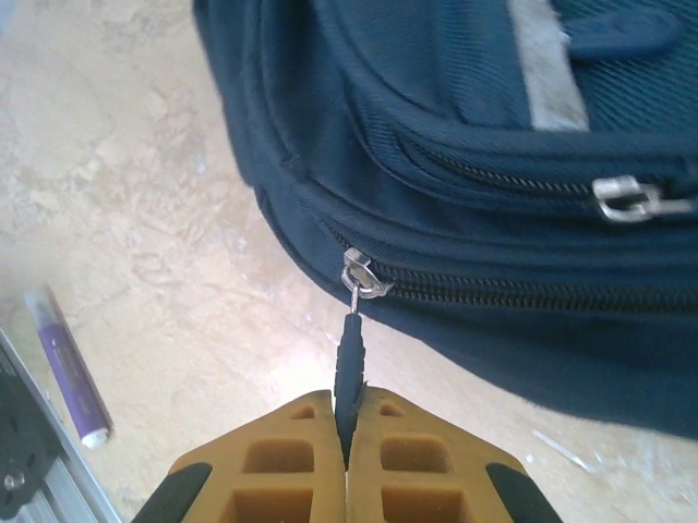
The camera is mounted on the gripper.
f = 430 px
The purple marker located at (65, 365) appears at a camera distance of 0.299m.
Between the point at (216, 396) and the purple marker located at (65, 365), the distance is 0.130m.
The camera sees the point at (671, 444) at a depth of 0.158m.
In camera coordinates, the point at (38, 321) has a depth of 0.318m.
